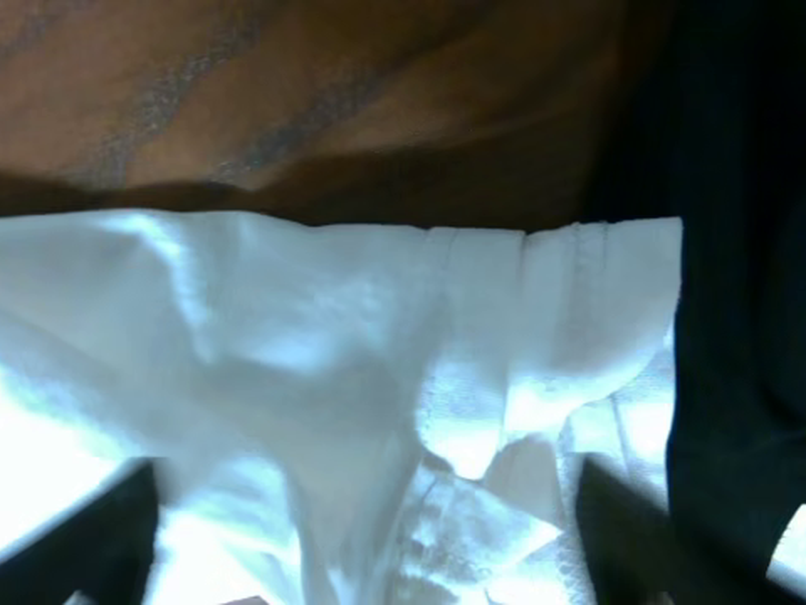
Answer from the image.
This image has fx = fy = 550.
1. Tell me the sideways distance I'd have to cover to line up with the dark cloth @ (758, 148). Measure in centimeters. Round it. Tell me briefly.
About 8 centimeters right.
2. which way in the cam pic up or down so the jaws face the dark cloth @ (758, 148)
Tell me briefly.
Up, in its own frame.
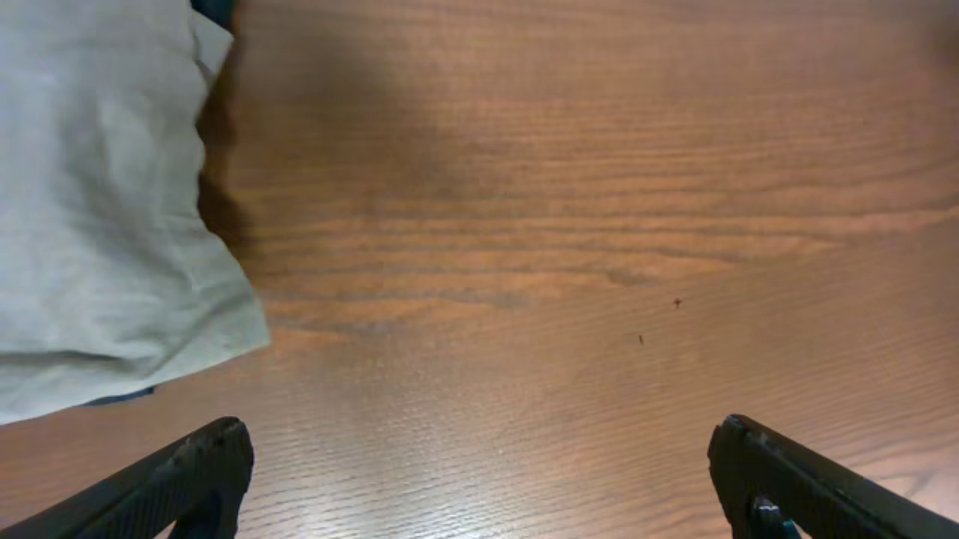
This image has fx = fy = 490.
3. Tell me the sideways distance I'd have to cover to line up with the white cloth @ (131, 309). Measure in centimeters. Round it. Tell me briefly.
About 13 centimeters left.
